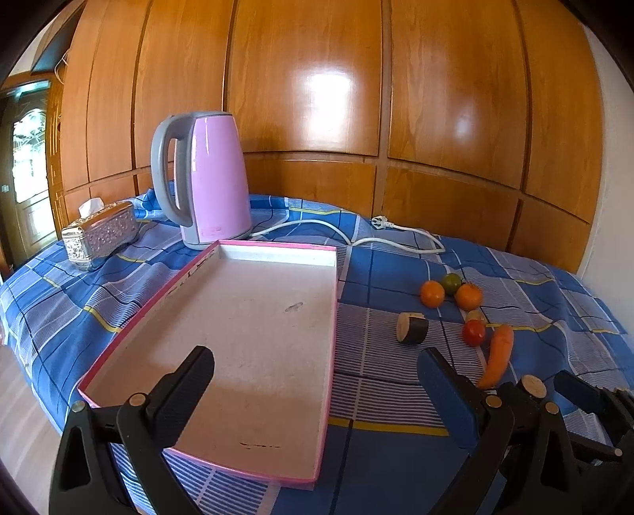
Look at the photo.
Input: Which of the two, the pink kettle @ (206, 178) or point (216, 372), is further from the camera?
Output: the pink kettle @ (206, 178)
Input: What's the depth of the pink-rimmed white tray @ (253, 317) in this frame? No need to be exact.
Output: roughly 25 cm
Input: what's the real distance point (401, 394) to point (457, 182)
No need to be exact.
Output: roughly 51 cm
